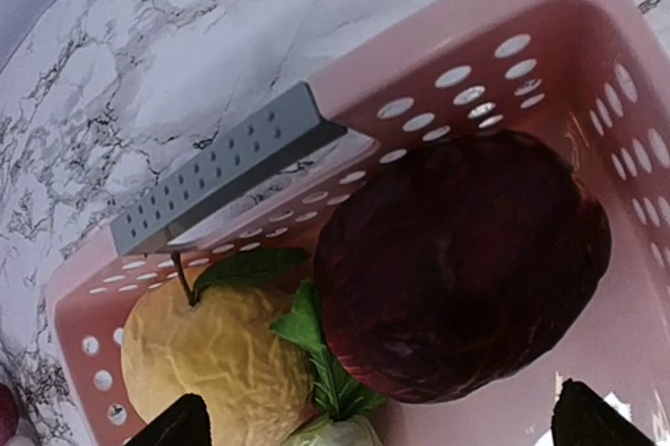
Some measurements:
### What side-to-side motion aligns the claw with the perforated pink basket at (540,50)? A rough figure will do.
4 cm right.

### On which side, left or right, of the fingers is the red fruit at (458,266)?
Right.

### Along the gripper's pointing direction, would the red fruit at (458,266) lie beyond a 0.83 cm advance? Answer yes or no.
Yes.

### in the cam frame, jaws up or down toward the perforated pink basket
Up.

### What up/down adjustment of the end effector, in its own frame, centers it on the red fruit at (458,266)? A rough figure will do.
3 cm up.

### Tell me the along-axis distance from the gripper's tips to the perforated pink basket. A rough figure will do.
Approx. 4 cm.

